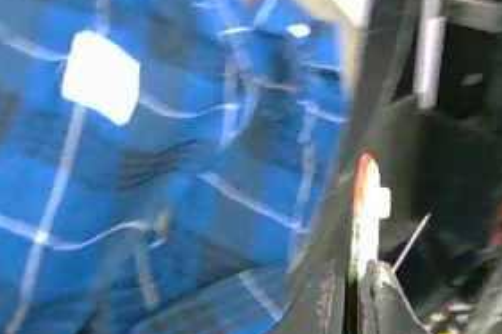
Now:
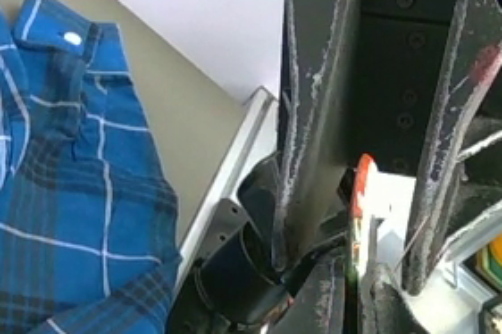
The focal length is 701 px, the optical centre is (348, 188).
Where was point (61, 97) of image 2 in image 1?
[279, 80]
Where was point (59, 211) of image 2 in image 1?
[263, 181]
